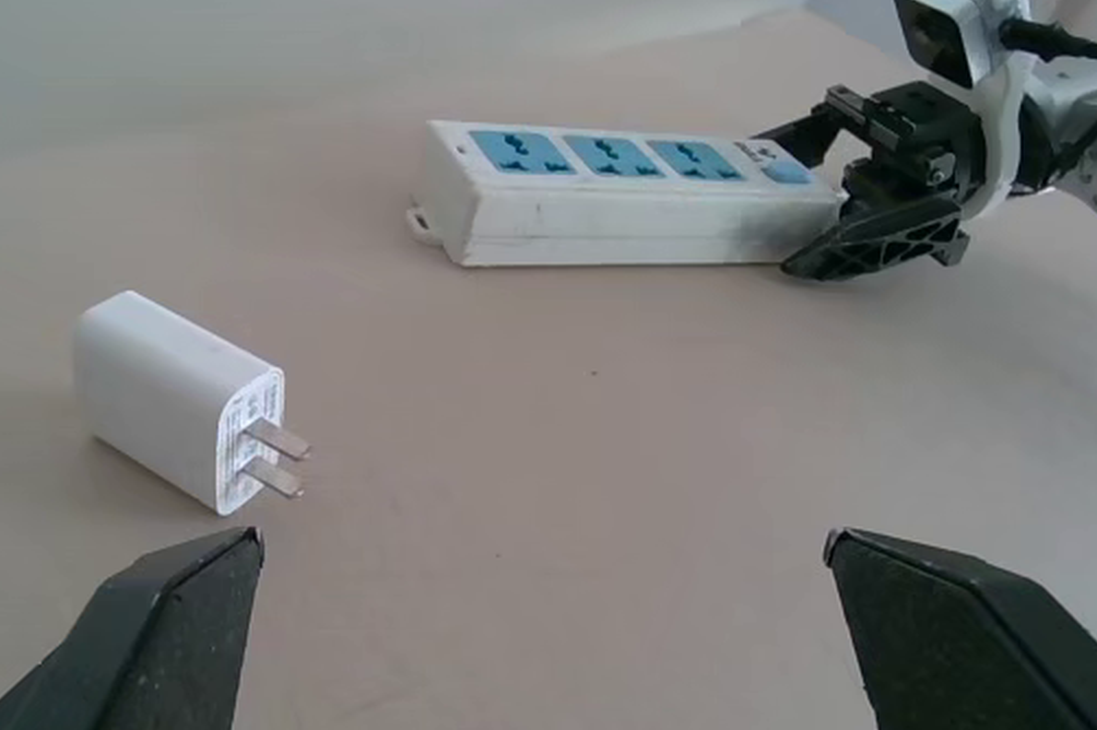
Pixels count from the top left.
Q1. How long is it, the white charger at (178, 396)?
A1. The length of the white charger at (178, 396) is about 5.7 cm.

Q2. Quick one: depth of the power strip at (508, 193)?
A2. The range from the camera to the power strip at (508, 193) is 30.9 cm.

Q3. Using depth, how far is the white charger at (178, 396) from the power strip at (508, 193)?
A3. The distance separating the white charger at (178, 396) and the power strip at (508, 193) is roughly 15.9 cm.

